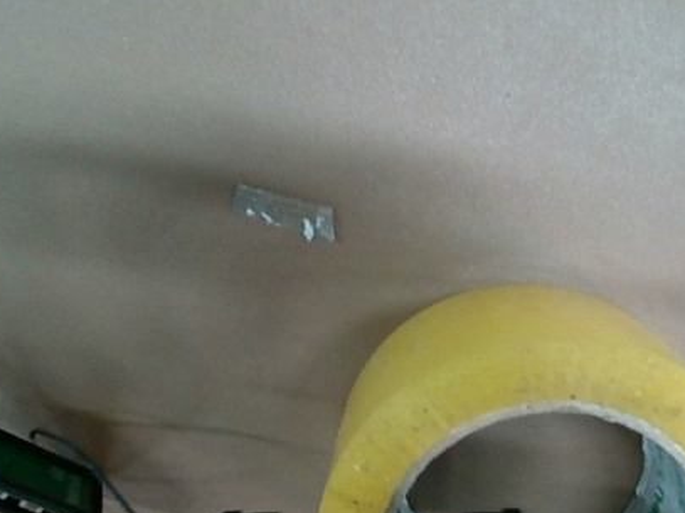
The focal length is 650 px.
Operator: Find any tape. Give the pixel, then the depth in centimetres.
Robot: (541,357), 12.4 cm
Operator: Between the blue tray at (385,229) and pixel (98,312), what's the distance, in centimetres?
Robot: I can't find the blue tray in this picture.
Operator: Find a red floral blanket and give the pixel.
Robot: The camera can't see the red floral blanket from here.
